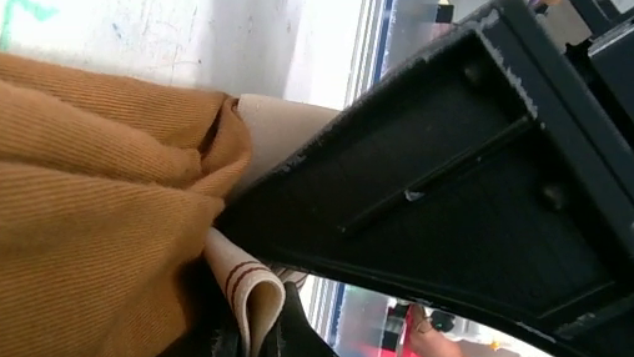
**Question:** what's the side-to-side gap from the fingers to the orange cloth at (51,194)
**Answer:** Best guess: 2.5 cm left.

